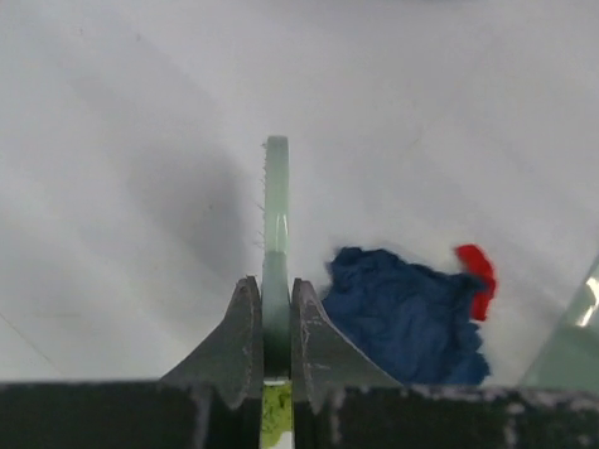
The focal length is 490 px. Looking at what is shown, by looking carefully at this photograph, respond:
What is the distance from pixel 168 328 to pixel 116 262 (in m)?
0.059

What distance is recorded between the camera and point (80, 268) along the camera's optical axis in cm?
34.5

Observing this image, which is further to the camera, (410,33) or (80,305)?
(410,33)

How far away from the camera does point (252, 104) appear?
36.3 centimetres

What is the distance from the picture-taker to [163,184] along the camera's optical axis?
354 mm

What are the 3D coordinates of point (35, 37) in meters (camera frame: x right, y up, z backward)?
(-0.200, 0.142, -0.365)

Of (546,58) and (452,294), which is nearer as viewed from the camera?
(452,294)

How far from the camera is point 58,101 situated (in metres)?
0.359

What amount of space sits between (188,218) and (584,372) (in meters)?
0.297

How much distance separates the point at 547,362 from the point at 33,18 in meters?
0.453

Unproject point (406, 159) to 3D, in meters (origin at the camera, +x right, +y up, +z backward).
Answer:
(0.078, 0.047, -0.360)

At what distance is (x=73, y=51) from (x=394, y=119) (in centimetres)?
24.5

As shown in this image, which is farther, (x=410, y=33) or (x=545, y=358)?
(x=410, y=33)

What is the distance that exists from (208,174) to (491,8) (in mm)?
249

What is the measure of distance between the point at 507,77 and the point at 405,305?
0.187m

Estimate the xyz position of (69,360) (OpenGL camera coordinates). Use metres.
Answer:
(-0.160, -0.094, -0.337)

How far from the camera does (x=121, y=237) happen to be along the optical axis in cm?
34.8

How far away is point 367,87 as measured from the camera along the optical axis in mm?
366

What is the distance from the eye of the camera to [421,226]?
1.162 feet

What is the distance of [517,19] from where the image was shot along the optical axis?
0.376 m

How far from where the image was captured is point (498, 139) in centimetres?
36.4
